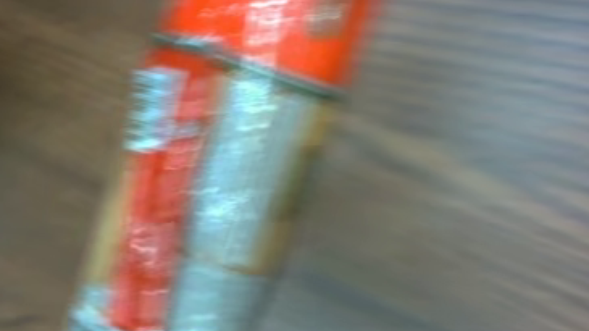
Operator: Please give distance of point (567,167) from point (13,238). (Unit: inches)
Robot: 10.7 inches
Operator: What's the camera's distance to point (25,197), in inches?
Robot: 10.7 inches
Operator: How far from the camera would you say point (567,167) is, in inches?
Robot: 8.7 inches
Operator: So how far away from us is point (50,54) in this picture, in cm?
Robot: 26.3 centimeters
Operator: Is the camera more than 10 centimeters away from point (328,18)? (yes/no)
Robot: yes
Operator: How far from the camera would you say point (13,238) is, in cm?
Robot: 27.4 centimeters
